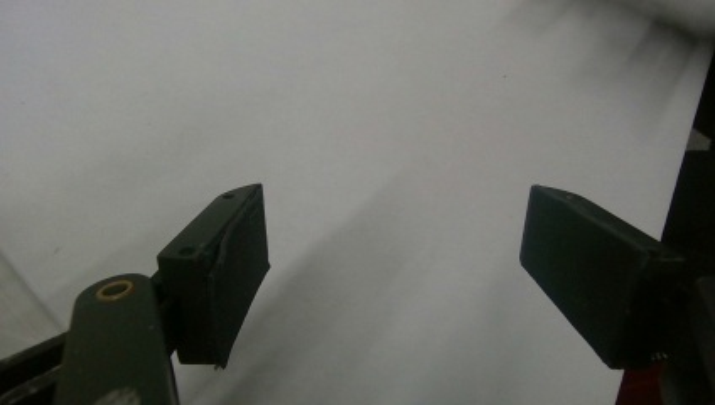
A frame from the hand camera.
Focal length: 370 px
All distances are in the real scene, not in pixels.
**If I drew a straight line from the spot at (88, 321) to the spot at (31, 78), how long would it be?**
My estimate is 14.9 centimetres.

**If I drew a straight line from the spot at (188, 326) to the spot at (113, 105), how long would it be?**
My estimate is 12.7 centimetres.

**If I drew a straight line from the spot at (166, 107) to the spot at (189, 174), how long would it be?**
My estimate is 3.6 centimetres.

